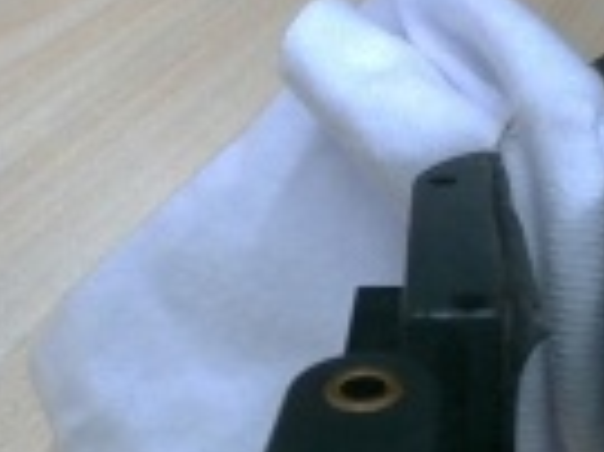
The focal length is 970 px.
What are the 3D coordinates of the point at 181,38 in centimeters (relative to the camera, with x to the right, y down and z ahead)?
(-2.6, -4.3, 22.5)

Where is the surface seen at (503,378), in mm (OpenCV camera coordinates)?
(16, 12, 75)

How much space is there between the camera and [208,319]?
6.53 inches

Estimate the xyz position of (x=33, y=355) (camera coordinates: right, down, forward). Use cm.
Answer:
(-4.6, 2.3, 18.3)

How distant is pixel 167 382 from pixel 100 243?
45mm

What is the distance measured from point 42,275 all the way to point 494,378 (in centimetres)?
13.4

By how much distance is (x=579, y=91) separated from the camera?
110 millimetres

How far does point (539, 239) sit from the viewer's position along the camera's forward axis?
0.100m

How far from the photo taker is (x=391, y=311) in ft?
0.289

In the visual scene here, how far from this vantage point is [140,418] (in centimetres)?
16.1

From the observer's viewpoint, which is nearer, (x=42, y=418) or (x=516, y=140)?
(x=516, y=140)

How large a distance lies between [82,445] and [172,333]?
0.073 ft

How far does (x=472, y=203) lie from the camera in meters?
0.093

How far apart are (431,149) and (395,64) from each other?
0.013m

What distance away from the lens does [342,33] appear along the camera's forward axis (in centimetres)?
12.6

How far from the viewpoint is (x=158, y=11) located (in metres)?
0.228

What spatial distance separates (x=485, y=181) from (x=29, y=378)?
11.3 centimetres

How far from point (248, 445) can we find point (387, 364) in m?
0.089

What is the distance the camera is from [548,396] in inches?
3.78
